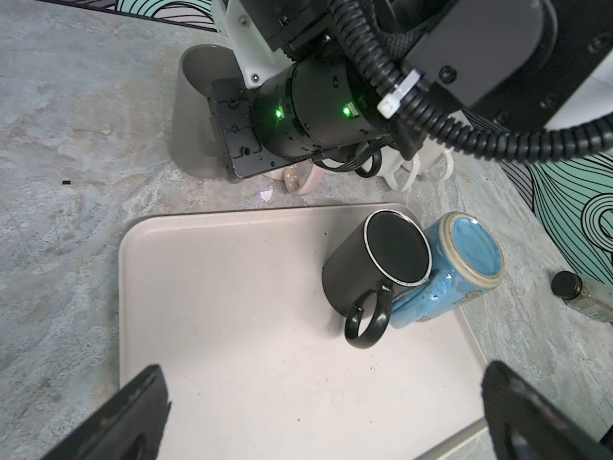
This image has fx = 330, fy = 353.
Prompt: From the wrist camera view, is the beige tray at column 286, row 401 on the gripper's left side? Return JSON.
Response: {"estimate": true}

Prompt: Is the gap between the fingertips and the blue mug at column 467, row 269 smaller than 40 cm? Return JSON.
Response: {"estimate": true}

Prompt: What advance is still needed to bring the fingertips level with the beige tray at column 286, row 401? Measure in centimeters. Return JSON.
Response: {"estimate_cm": 12.1}

